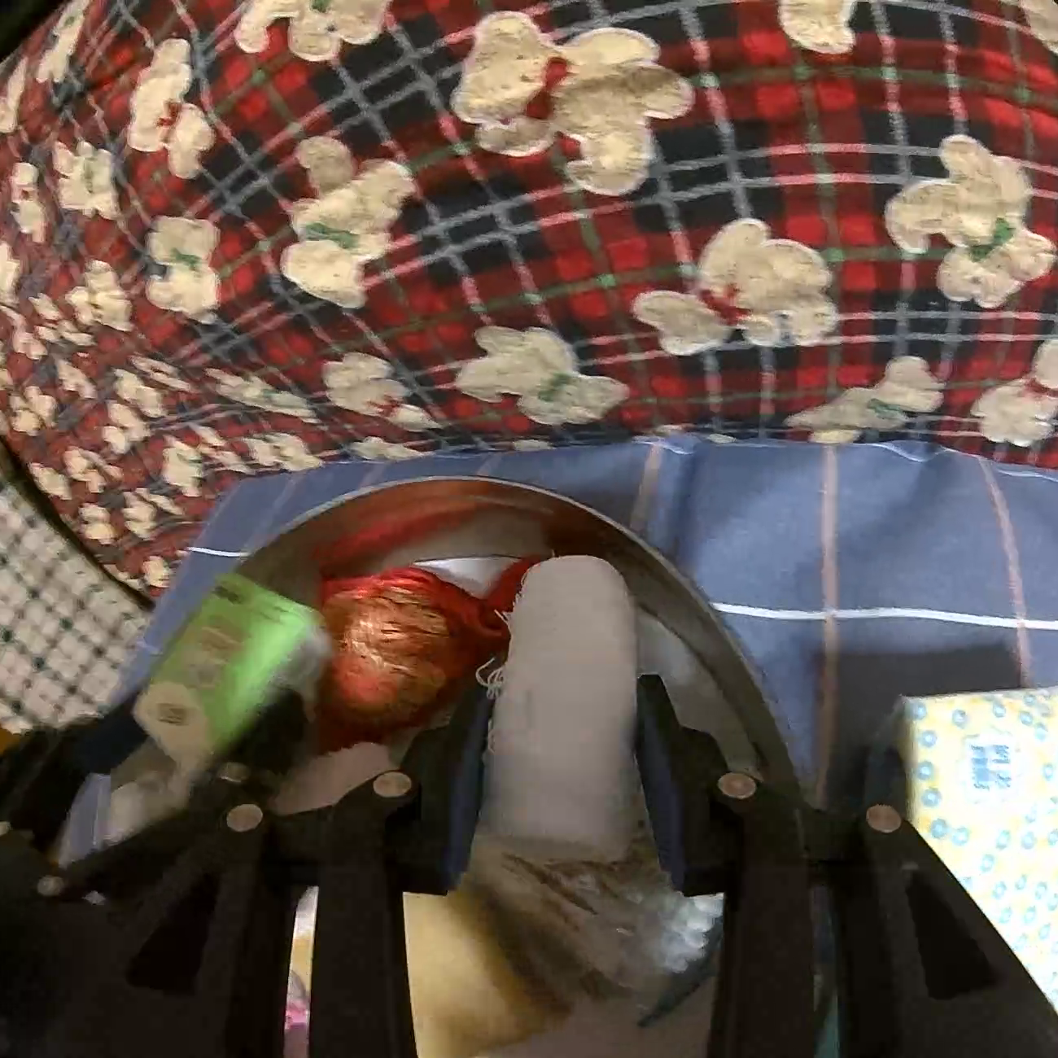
Does the width of the white roll at (566, 692) exceed 60 millimeters? Reply YES or NO.
NO

Camera stays still; the metal bowl at (701, 619) moves. Right or left to be horizontally centred?
Left

